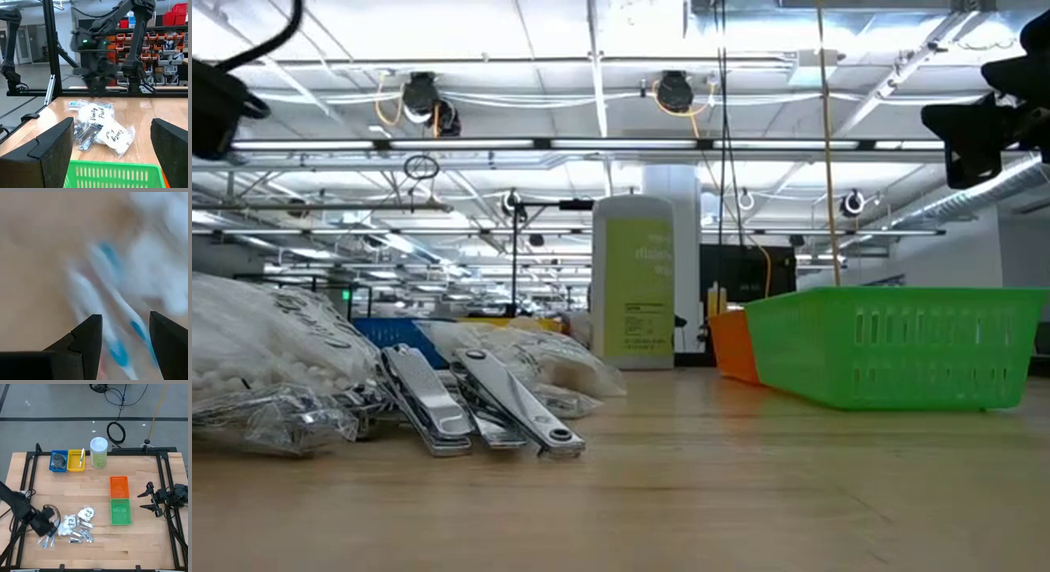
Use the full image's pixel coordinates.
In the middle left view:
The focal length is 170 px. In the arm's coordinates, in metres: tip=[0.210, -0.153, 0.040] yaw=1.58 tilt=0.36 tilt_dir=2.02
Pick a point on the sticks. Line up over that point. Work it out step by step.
Sticks: at (107, 325)
Spot straight below the gripper: (101, 296)
Offset right in the picture ≈ 0.006 m
Offset up in the picture ≈ -0.030 m
Picture right, in the arm's axes = (cos(yaw), sin(yaw)) = (cos(1.58), sin(1.58)) = (-0.009, 1.000)
Picture up, in the arm's axes = (-sin(yaw), cos(yaw)) = (-1.000, -0.009)
Move = offset right · picture right + offset up · picture up = 0.006 · (-0.009, 1.000) + (-0.030) · (-1.000, -0.009) = (0.030, 0.006) m
Goal = tip + move = (0.210, -0.153) + (0.030, 0.006) = (0.240, -0.147) m
Distance to move = √(0.030² + 0.006²) = 0.031 m
Lined up before the move (within 0.02 m)? 0.031 ≥ 0.02, so no
